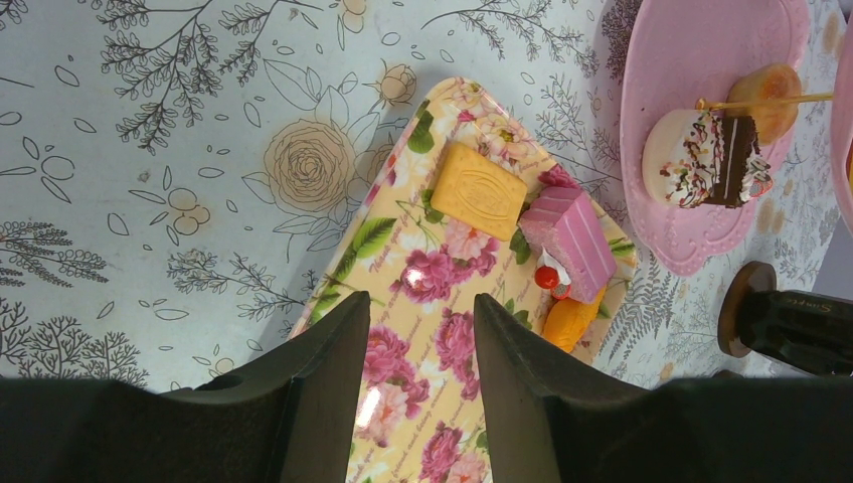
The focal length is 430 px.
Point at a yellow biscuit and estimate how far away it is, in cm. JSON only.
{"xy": [479, 191], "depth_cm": 22.2}
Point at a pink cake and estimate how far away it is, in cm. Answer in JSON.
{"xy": [568, 236], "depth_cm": 23.9}
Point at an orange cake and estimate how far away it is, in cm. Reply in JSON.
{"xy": [568, 320], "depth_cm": 27.2}
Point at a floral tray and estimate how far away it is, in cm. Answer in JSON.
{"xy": [443, 272], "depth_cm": 23.0}
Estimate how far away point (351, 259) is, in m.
0.201
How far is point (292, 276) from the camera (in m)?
0.191
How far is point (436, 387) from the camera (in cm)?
24.3
